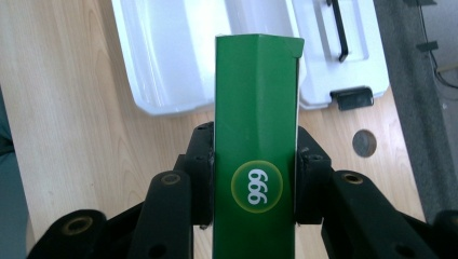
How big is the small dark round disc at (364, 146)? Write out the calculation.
Physical size ≈ 4.7 cm
Edges: (364, 130), (364, 157)
Apparent size = 157 - 130 = 27 px
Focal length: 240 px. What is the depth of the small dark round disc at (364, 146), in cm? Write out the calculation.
Distance from the camera = focal length * physical size / apparent size = 240 * 4.7 / 27 = 41.8 cm
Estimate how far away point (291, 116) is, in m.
0.081
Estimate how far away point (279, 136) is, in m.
0.081
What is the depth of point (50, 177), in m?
0.306
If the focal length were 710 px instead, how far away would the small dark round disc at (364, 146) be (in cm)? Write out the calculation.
Distance from the camera = focal length * physical size / apparent size = 710 * 4.7 / 27 = 123.6 cm
